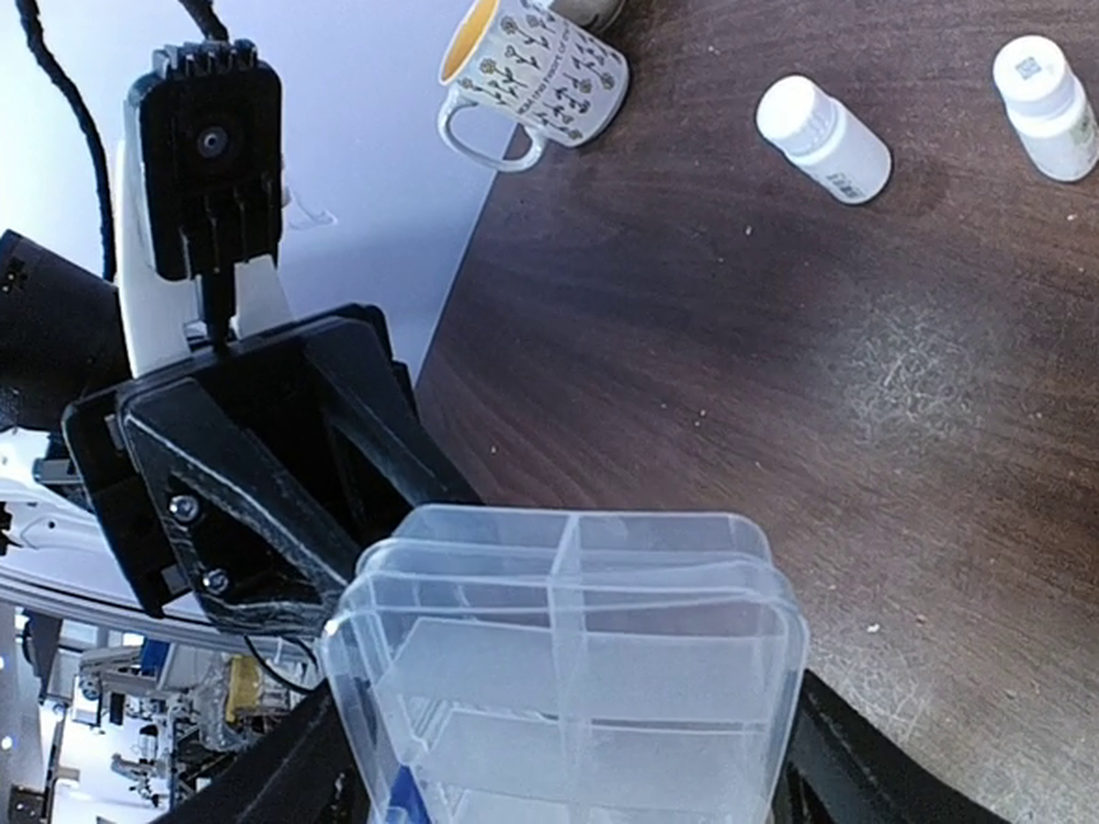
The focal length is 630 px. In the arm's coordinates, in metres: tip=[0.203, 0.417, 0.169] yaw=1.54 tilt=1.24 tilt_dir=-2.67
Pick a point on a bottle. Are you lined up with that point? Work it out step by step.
Bottle: at (803, 120)
Where the gripper would land, going straight down: (568, 710)
Offset right in the picture: about 0.033 m
Offset up in the picture: about 0.187 m
Picture right, in the arm's axes = (cos(yaw), sin(yaw)) = (cos(1.54), sin(1.54)) = (0.031, 1.000)
Picture up, in the arm's axes = (-sin(yaw), cos(yaw)) = (-1.000, 0.031)
Move = offset right * picture right + offset up * picture up = 0.033 * (0.031, 1.000) + 0.187 * (-1.000, 0.031) = (-0.186, 0.039) m
Target = tip + move = (0.203, 0.417) + (-0.186, 0.039) = (0.017, 0.456) m
Distance to move = sqrt((-0.186)^2 + 0.039^2) = 0.190 m
Lined up (within 0.02 m)? 0.190 >= 0.02, so no
